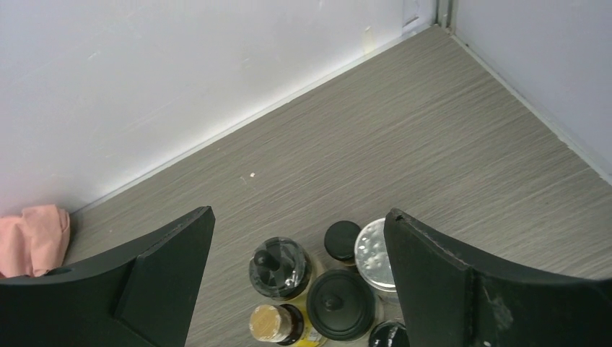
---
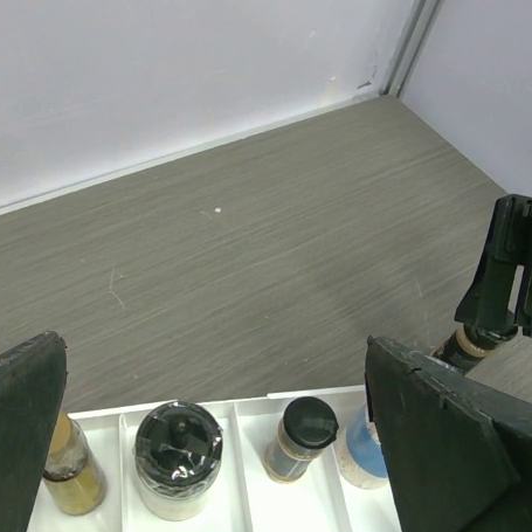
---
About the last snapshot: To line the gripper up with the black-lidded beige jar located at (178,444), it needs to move 2.8 centimetres left.
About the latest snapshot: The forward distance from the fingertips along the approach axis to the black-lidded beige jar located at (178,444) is 5.7 centimetres.
